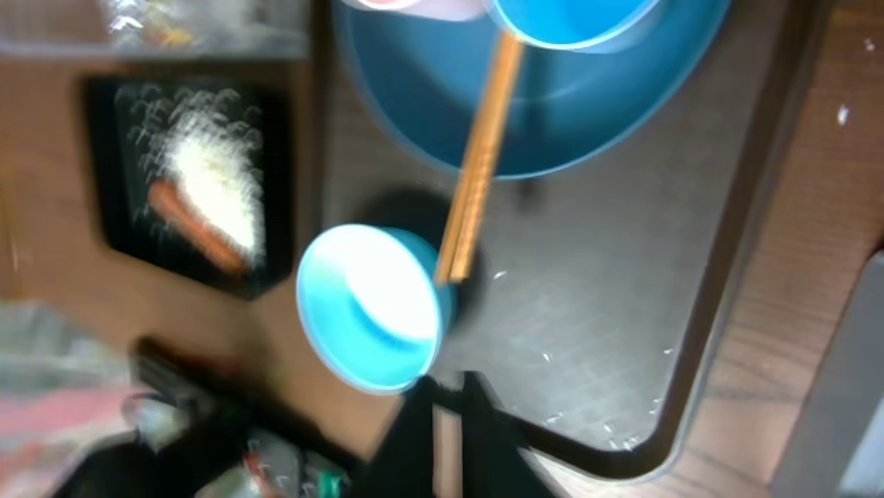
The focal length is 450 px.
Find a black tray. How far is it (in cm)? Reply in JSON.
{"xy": [136, 233], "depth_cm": 51.1}
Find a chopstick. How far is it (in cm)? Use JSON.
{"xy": [486, 133], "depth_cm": 23.3}
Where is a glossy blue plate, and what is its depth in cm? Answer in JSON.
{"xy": [587, 96], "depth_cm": 24.6}
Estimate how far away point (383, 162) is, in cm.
33.1
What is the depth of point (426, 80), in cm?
28.7
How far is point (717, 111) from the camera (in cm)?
22.6
